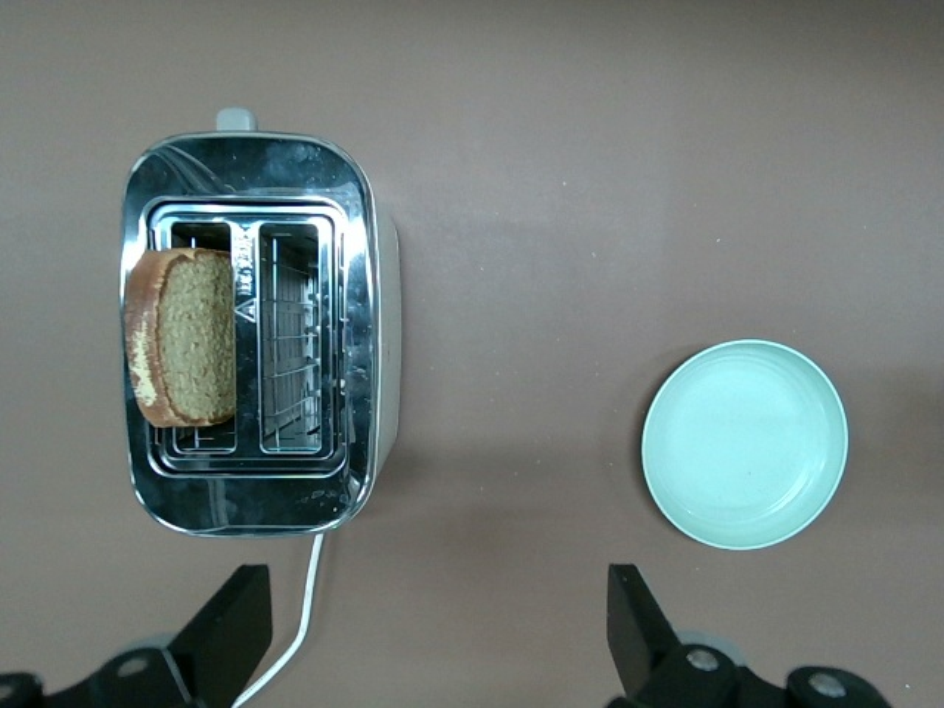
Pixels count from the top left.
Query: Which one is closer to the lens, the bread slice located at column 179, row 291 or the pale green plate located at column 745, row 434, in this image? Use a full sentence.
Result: Looking at the bread slice located at column 179, row 291 and the pale green plate located at column 745, row 434, what sits nearer the lens is the bread slice.
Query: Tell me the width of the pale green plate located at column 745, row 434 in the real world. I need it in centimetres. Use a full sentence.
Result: In reality, the pale green plate located at column 745, row 434 is 19.8 centimetres wide.
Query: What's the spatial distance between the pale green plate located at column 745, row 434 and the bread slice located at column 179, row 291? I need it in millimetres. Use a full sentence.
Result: The vector from the pale green plate located at column 745, row 434 to the bread slice located at column 179, row 291 has a length of 496 millimetres.
